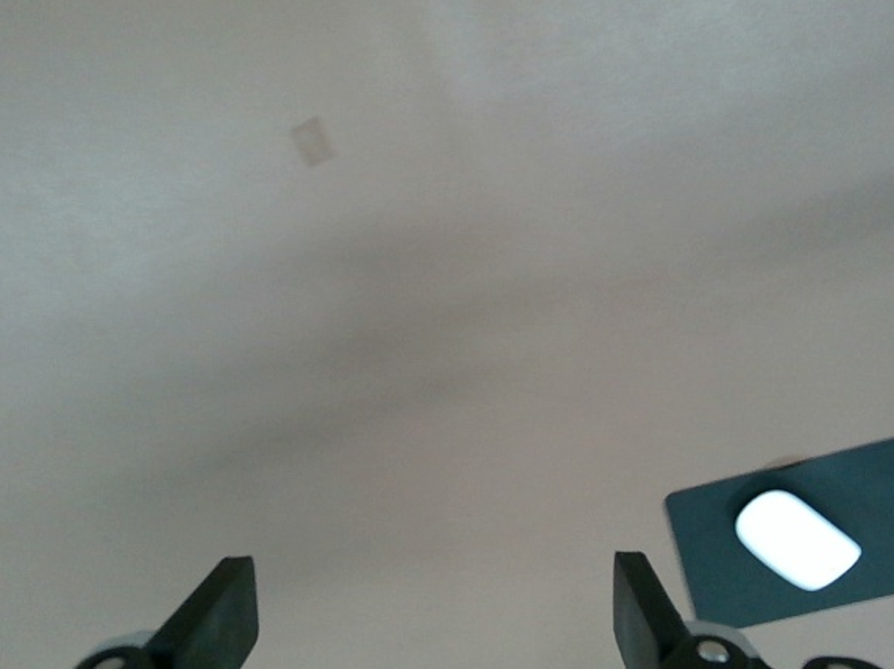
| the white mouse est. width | 6.0 cm |
